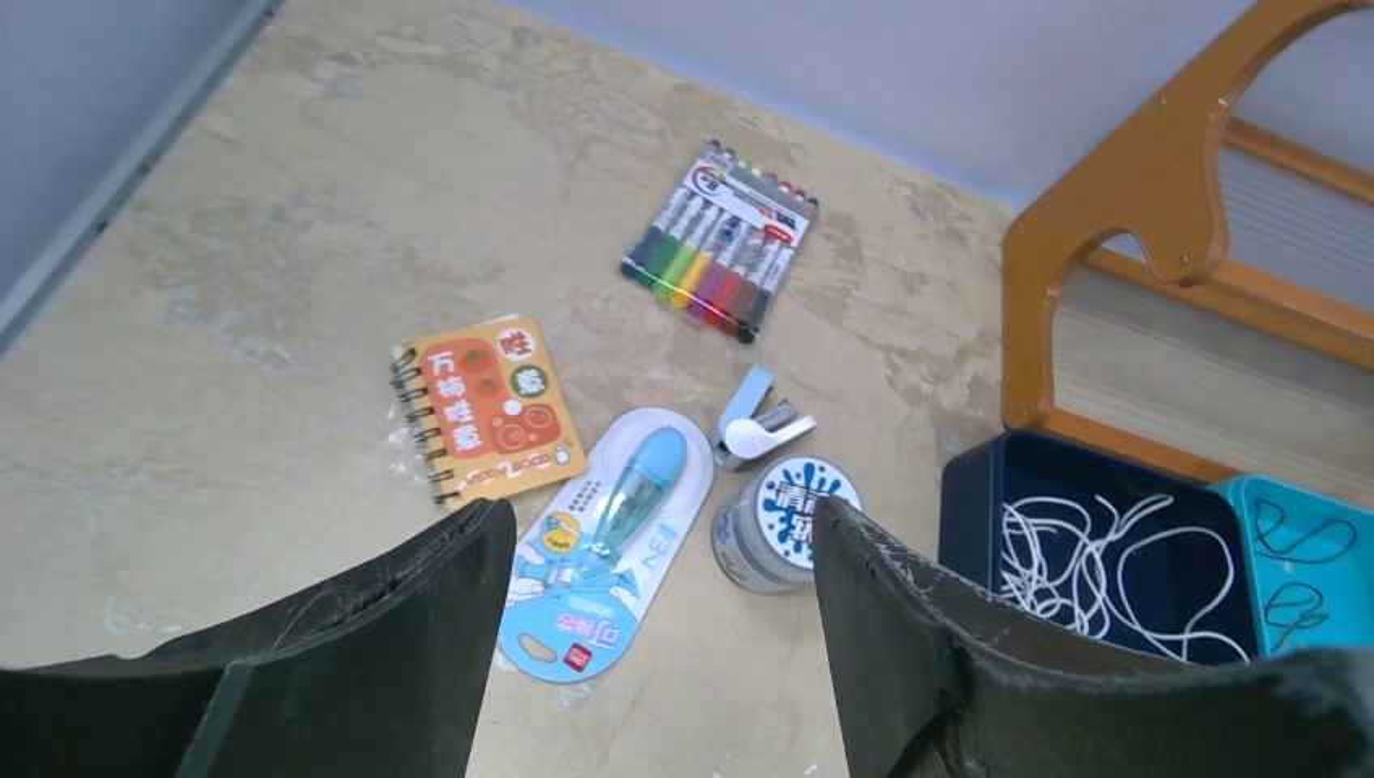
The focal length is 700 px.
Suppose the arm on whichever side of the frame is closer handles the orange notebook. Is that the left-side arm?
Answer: yes
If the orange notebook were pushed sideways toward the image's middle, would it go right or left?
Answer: right
